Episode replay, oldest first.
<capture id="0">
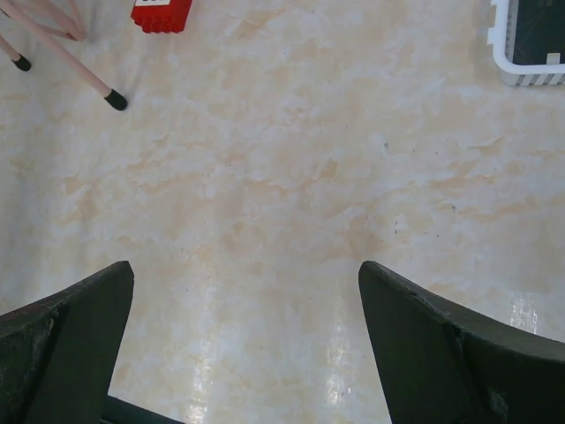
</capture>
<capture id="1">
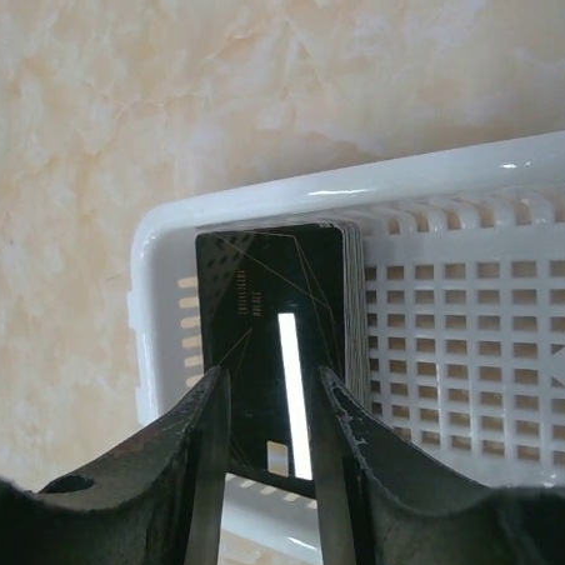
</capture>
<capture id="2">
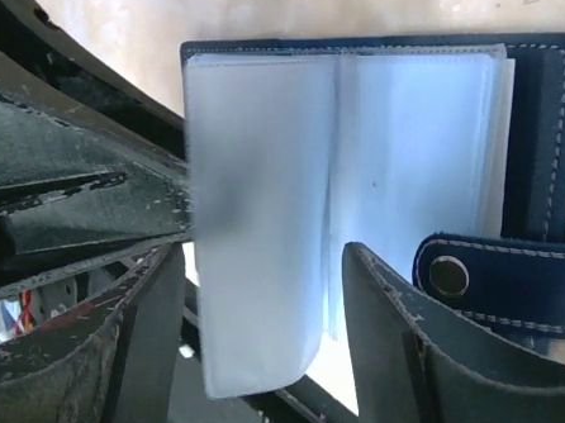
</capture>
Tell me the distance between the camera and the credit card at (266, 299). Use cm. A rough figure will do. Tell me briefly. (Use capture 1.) Roughly 17 cm.
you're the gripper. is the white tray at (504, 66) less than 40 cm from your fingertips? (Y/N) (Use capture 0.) Y
